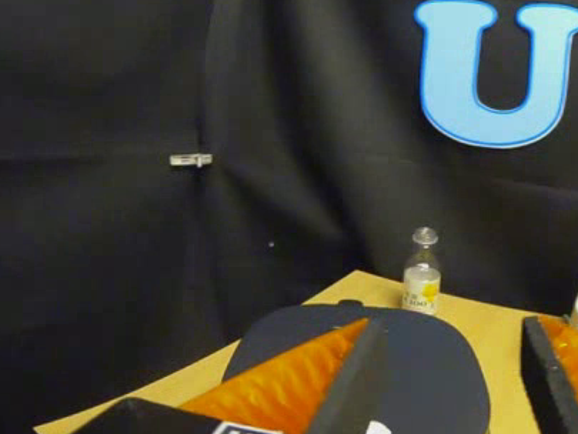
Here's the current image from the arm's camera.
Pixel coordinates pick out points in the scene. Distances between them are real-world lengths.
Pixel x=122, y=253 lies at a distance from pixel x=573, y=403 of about 102.0 centimeters.
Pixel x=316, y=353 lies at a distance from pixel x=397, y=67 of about 83.4 centimeters.
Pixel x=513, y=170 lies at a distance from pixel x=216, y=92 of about 70.9 centimeters.
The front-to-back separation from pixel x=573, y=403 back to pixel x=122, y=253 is 91.7 centimeters.
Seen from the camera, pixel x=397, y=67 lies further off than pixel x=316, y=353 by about 71.0 centimeters.
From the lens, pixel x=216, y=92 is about 106.3 centimeters away.
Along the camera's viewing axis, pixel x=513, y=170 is 77.6 centimeters out.
